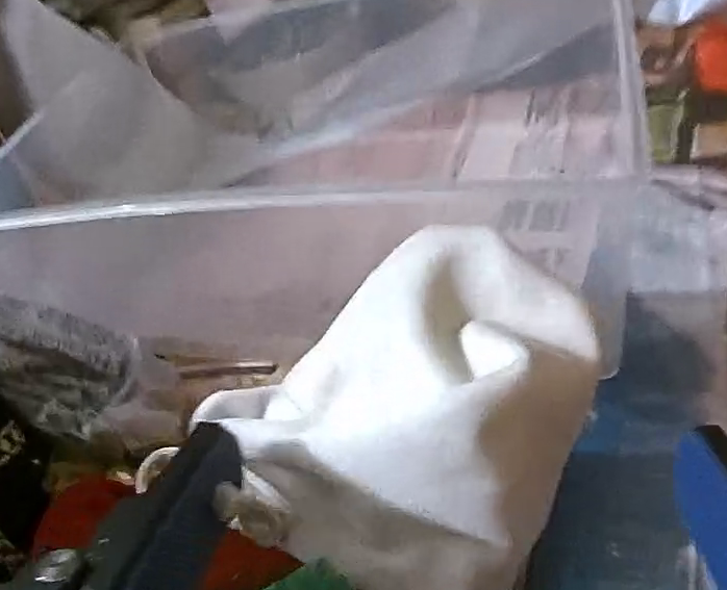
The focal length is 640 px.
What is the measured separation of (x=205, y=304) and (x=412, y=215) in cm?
8.5

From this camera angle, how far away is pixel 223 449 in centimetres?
11.0

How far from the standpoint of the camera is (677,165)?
0.233 meters

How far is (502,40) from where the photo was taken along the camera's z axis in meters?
0.285

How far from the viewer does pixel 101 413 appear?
18.2cm

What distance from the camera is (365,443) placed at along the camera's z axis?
0.383 feet

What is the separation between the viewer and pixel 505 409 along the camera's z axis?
0.110 metres

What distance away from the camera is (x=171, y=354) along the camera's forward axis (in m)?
0.237

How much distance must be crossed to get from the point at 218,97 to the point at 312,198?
0.240m

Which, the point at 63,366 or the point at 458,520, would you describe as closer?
the point at 458,520

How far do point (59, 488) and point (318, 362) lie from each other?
0.091 metres

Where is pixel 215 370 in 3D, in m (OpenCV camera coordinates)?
(-0.053, 0.027, 0.224)

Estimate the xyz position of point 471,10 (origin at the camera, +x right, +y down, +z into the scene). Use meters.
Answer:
(0.046, -0.128, 0.266)

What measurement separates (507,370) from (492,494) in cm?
2.3

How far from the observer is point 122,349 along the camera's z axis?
0.653 ft

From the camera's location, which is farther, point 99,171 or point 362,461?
point 99,171

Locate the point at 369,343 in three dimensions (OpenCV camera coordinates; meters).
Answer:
(0.001, 0.010, 0.127)

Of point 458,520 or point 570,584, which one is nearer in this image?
point 458,520

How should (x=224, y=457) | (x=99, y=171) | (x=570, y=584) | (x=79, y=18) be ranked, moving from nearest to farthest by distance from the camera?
(x=224, y=457)
(x=570, y=584)
(x=99, y=171)
(x=79, y=18)

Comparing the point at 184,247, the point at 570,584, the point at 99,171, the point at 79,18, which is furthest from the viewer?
the point at 79,18

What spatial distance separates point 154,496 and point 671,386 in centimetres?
13.7

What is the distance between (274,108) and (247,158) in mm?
38

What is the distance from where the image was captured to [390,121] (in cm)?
31.7
